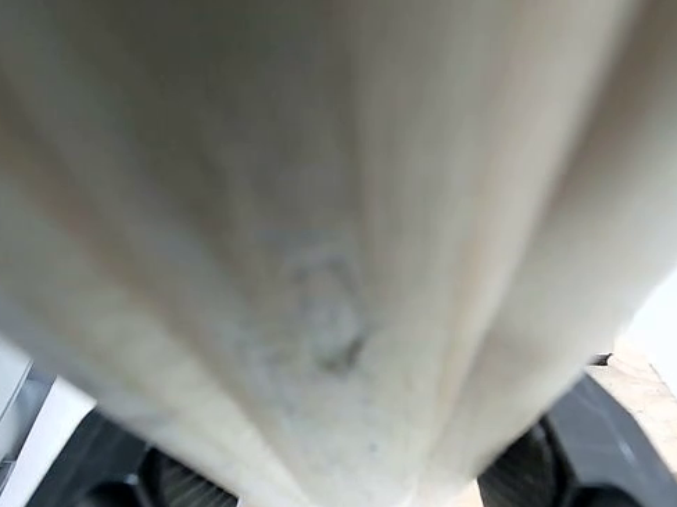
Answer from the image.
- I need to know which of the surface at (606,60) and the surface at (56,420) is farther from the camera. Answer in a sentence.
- Of the surface at (606,60) and the surface at (56,420), the camera is farther from the surface at (56,420).
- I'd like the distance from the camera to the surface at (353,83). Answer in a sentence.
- The z-distance from the camera to the surface at (353,83) is 3.6 centimeters.
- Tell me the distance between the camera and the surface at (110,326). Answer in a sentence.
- The surface at (110,326) appears at a camera distance of 4.9 centimeters.
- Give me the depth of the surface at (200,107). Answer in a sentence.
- The distance from the camera to the surface at (200,107) is 3.8 centimeters.
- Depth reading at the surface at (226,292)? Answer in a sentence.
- The camera is separated from the surface at (226,292) by 4.7 centimeters.
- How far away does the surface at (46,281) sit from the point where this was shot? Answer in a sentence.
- The surface at (46,281) appears at a camera distance of 4.6 centimeters.
